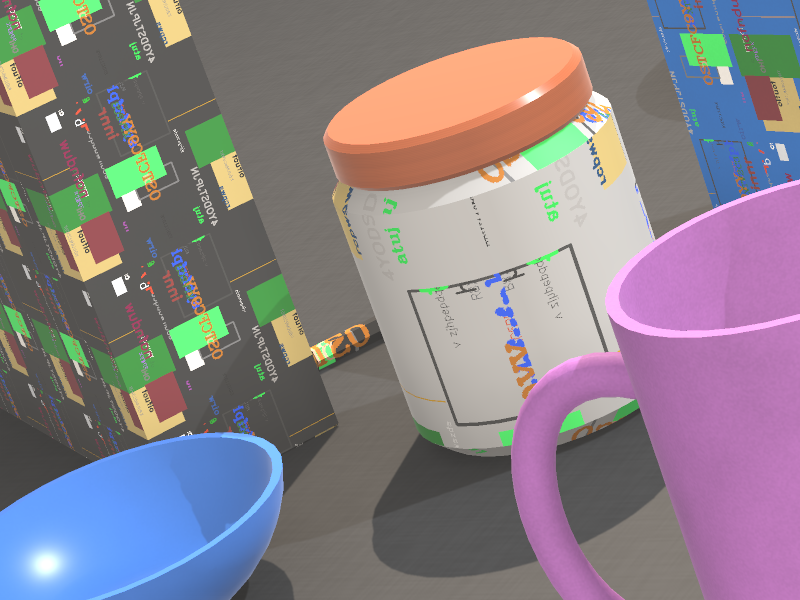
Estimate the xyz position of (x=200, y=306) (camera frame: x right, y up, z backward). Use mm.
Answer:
(-62, -2, -871)

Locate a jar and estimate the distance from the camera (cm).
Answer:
[488, 231], 79.7 cm

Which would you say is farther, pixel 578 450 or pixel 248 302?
pixel 248 302

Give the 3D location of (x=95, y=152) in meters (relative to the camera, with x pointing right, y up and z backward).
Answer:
(-0.092, 0.045, -0.847)

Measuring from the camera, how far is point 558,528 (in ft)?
2.06

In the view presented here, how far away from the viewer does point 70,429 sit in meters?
0.95

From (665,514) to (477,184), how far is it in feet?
0.36

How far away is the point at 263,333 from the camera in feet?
2.89

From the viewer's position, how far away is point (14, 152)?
854 mm

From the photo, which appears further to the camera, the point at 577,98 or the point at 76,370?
the point at 76,370

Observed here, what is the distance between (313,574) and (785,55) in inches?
8.71

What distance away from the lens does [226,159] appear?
867 millimetres

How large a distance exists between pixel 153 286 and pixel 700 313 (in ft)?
0.91

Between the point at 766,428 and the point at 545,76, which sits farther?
the point at 545,76

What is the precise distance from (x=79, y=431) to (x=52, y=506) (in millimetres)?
97

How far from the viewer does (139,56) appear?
33.42 inches

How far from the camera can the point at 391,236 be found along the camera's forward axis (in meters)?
0.81

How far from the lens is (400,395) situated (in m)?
0.91
